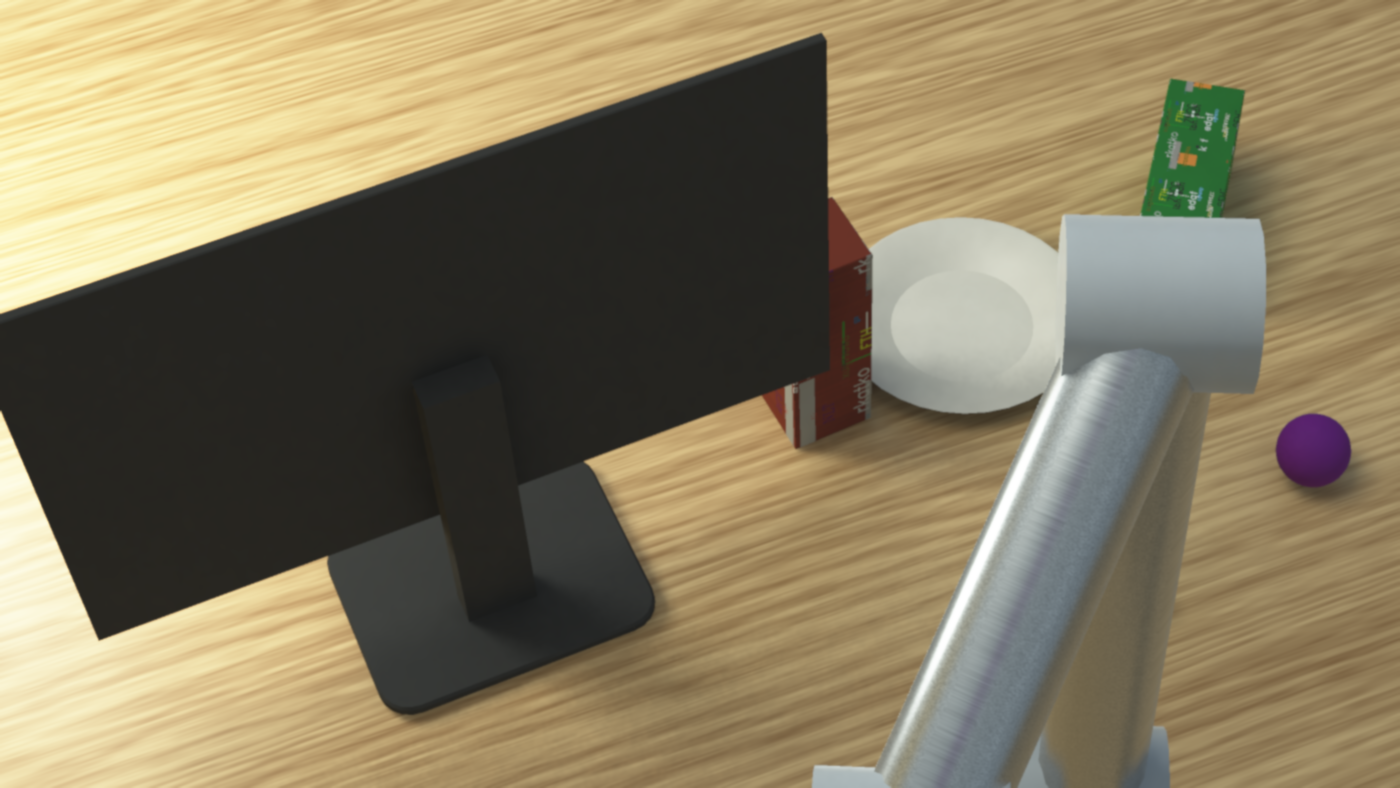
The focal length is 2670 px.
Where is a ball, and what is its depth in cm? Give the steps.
Position in the image: (1313, 450)
Endpoints: (1296, 417), (1329, 483)
Apparent span = √((1329 − 1296)² + (483 − 417)²) = 74 px
True span ≈ 5.6 cm
Distance from the camera = focal length × true span / apparent span = 2670 × 5.6 / 74 = 202.1 cm
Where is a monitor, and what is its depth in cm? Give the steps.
Position in the image: (437, 378)
Endpoints: (65, 563), (828, 301)
Apparent span = √((828 − 65)² + (563 − 301)²) = 807 px
True span ≈ 56.8 cm
Distance from the camera = focal length × true span / apparent span = 2670 × 56.8 / 807 = 187.9 cm
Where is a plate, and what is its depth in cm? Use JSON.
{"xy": [963, 315], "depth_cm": 217.3}
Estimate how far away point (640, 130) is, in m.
1.71
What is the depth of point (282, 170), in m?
2.31
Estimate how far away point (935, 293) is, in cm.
218.8
